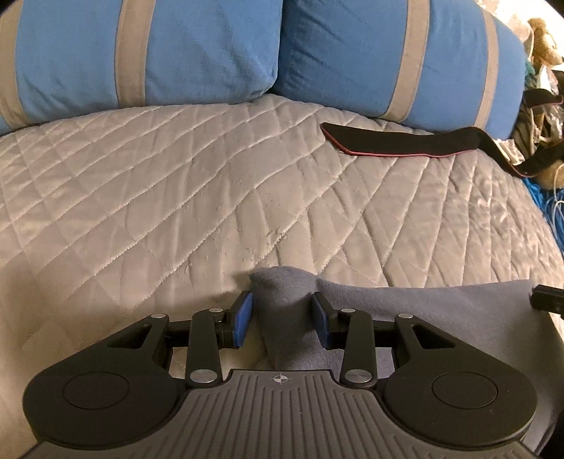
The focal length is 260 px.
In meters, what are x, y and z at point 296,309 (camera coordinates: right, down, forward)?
(0.009, 0.040, 0.144)

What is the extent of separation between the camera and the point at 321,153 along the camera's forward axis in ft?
0.94

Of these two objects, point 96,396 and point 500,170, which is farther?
point 500,170

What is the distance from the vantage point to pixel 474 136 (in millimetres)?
365

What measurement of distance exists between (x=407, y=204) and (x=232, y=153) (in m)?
0.20

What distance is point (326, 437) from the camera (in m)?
0.04

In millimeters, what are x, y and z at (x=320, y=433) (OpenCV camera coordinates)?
(8, 40, 42)

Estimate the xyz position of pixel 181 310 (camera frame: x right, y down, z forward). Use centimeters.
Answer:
(-6.3, 4.7, 15.6)

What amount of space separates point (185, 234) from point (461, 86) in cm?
50.2

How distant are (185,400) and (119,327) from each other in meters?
0.12

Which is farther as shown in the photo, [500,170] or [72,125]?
[500,170]

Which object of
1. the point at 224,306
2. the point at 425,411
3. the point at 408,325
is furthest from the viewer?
the point at 224,306

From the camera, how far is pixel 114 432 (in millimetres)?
35

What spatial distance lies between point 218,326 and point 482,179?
456 millimetres

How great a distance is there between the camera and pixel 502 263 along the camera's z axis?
0.805ft

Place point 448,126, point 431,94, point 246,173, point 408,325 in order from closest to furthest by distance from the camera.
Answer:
point 408,325 < point 246,173 < point 431,94 < point 448,126

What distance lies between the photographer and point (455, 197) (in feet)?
1.01

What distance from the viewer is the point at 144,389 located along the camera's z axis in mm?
51

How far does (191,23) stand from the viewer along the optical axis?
0.22 m

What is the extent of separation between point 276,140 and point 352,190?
0.10 metres

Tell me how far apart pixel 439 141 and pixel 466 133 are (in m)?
0.07

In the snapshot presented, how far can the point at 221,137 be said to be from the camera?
265 millimetres
